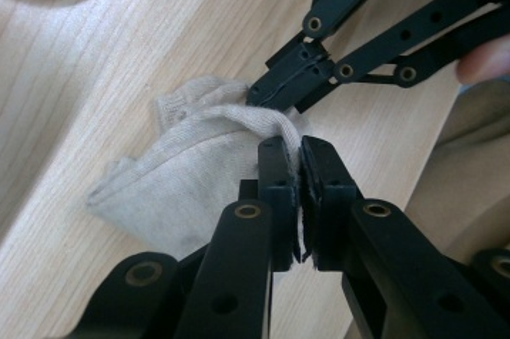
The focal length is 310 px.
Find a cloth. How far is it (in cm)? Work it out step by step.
Location: (164, 193)
Endpoints: (149, 243), (246, 107)
Apparent size = sqrt((246 - 149)^2 + (243 - 107)^2) = 167 px
Actual size: about 7.0 cm
Depth = focal length * actual size / apparent size = 310 * 7.0 / 167 = 13.0 cm
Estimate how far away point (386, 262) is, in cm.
5.7
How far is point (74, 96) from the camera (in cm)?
13.7
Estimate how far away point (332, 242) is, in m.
0.083
